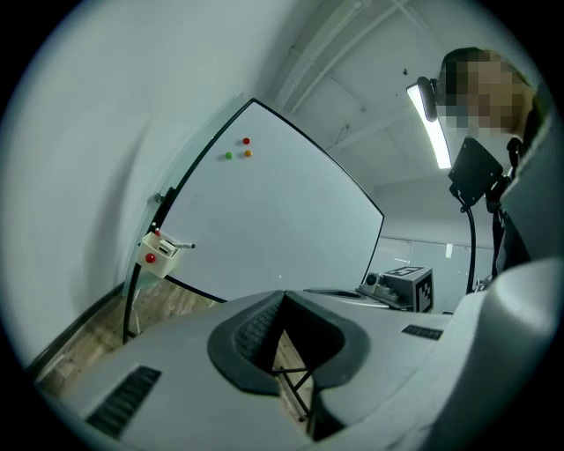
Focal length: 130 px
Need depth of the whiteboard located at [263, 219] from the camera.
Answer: Around 54.7 centimeters.
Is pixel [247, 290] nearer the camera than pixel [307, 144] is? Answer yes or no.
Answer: Yes.
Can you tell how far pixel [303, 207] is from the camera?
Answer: Around 61.6 centimeters.
